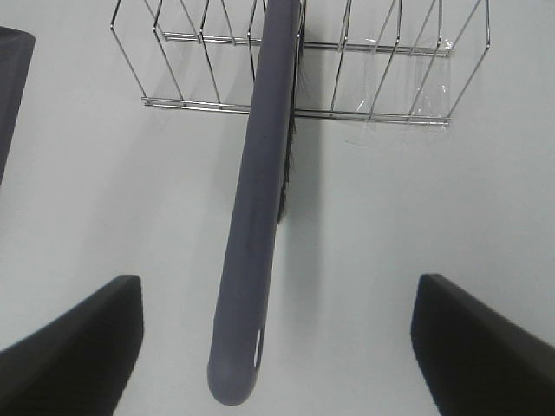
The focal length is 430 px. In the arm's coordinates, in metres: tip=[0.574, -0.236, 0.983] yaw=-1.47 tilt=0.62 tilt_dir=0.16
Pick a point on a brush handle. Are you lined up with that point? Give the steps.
Brush handle: pixel (239, 320)
Spot straight below the gripper: (284, 306)
Gap right in the image ≈ -0.023 m
Gap up in the image ≈ -0.008 m
Image right, in the arm's axes = (cos(yaw), sin(yaw)) = (cos(-1.47), sin(-1.47)) = (0.101, -0.995)
Image up, in the arm's axes = (-sin(yaw), cos(yaw)) = (0.995, 0.101)
Move = gap right · image right + gap up · image up = -0.023 · (0.101, -0.995) + (-0.008) · (0.995, 0.101) = (-0.010, 0.022) m
Target = tip + move = (0.574, -0.236) + (-0.010, 0.022) = (0.564, -0.214) m
Length of the move = √((-0.010)² + 0.022²) = 0.024 m
Lined up (within 0.02 m)? 0.024 ≥ 0.02, so no
